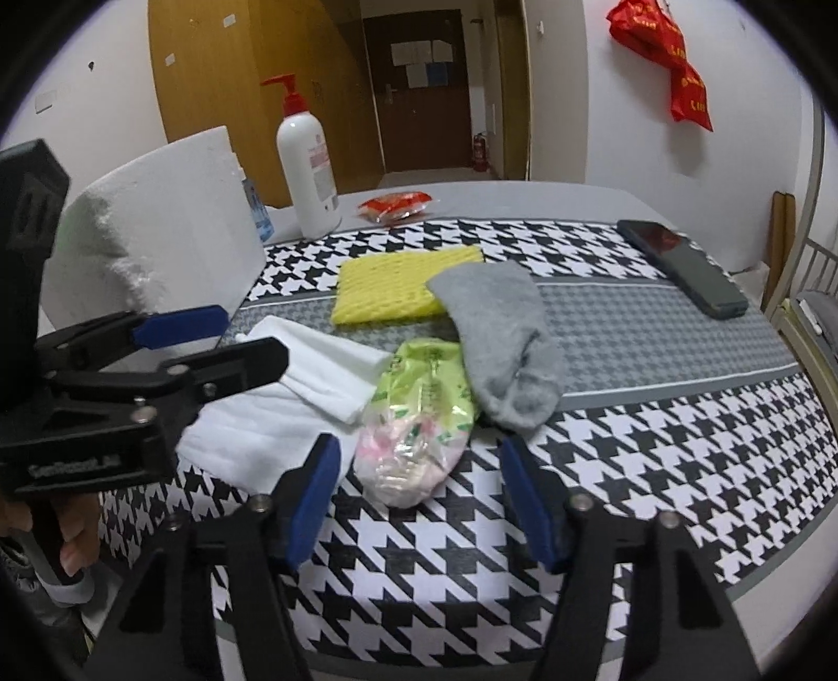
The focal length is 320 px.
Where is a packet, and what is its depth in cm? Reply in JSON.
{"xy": [419, 414], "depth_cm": 13.0}
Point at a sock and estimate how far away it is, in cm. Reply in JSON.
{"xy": [503, 346], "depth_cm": 14.4}
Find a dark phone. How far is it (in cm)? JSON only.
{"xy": [680, 266], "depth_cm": 21.8}
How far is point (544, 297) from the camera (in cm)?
21.6
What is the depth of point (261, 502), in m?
0.073
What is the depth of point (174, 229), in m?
0.162
